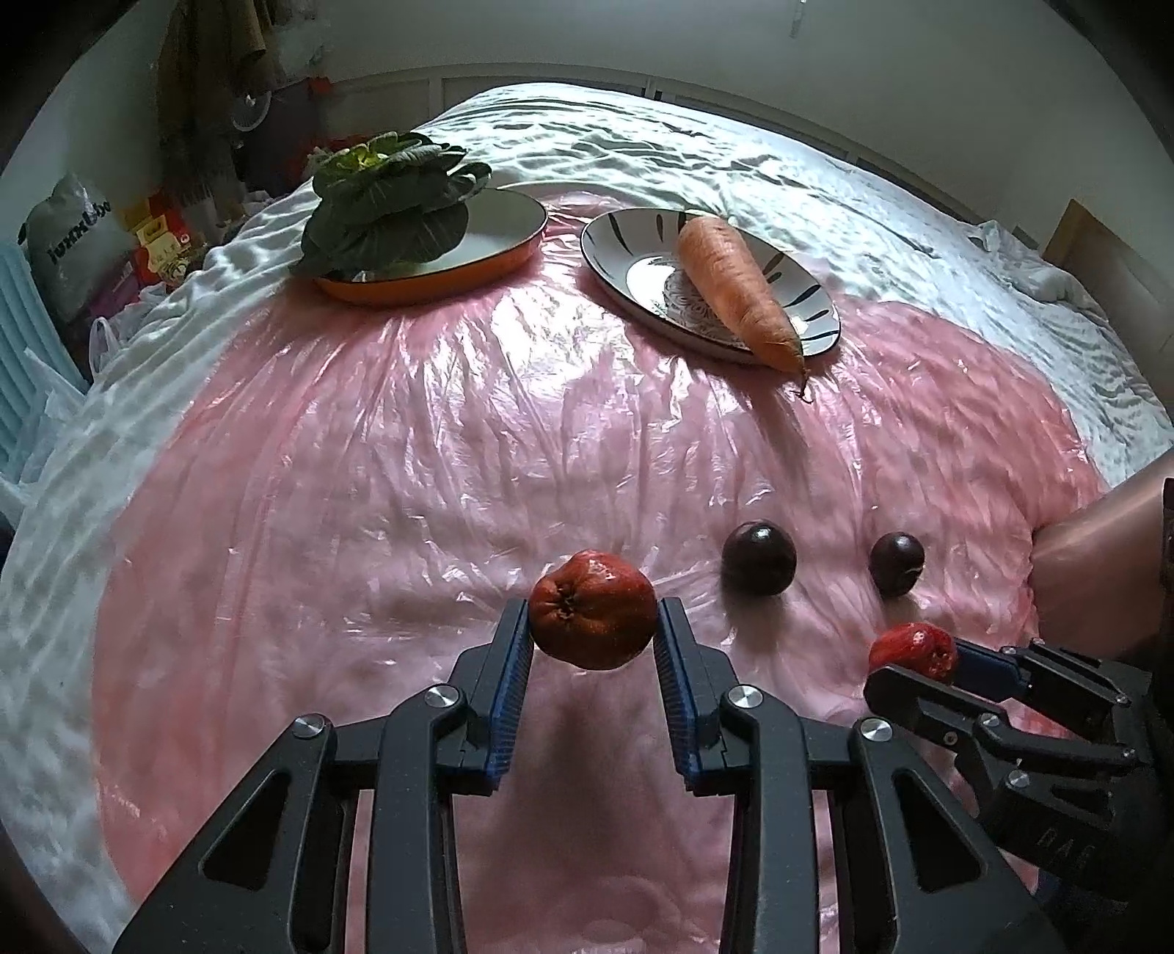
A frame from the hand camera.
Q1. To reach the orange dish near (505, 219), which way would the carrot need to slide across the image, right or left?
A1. left

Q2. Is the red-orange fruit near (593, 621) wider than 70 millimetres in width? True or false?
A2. false

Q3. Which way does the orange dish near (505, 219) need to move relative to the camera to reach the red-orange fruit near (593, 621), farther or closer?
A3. closer

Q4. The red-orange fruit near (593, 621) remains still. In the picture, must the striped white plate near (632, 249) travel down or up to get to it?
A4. down

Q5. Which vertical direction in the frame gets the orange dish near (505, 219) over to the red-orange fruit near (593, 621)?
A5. down

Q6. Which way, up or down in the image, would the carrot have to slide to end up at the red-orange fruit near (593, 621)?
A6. down

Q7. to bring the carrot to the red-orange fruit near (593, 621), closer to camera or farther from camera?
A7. closer

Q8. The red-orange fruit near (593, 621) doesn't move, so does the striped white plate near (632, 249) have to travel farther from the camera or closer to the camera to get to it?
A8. closer

